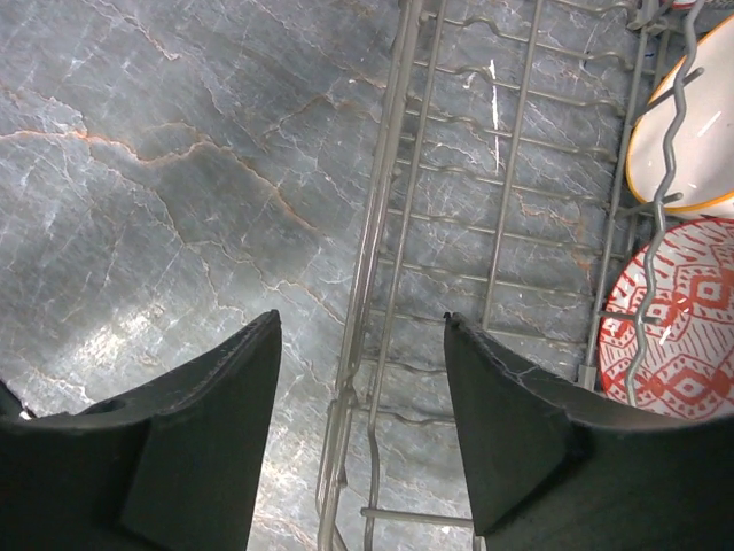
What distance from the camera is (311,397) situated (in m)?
0.259

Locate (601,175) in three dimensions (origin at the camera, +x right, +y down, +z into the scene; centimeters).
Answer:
(14.6, -6.3, 27.6)

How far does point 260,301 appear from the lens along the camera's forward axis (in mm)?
256

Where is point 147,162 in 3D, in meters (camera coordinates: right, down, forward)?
(-0.123, -0.064, 0.249)

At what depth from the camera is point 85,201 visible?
24.5cm

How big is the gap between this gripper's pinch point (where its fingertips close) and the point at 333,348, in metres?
0.115

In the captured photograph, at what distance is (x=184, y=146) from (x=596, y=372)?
27.6 cm

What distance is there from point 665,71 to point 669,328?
0.529 ft

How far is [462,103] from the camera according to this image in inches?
10.52

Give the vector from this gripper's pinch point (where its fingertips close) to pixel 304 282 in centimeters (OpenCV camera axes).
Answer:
(-3.4, -1.3, 10.9)

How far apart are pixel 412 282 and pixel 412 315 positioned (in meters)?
0.019

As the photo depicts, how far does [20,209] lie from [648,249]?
34.3cm

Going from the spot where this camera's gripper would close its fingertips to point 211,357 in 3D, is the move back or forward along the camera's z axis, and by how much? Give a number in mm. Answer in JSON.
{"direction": "back", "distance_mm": 47}

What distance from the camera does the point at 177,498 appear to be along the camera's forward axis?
0.067 meters

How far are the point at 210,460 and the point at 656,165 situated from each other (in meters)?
0.275

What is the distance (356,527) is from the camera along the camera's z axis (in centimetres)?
26.3

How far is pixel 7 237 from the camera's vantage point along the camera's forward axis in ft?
0.791

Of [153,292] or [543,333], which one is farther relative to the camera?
[543,333]

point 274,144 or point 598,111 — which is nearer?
point 274,144

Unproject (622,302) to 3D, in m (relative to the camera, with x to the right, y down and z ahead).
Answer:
(0.152, 0.015, 0.264)

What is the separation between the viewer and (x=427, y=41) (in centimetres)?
26.5

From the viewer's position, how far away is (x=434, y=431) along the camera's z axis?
0.267m

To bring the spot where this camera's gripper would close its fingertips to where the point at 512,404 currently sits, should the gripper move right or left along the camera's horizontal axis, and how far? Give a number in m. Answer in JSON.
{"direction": "right", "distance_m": 0.028}

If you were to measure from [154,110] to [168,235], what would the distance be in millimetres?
70
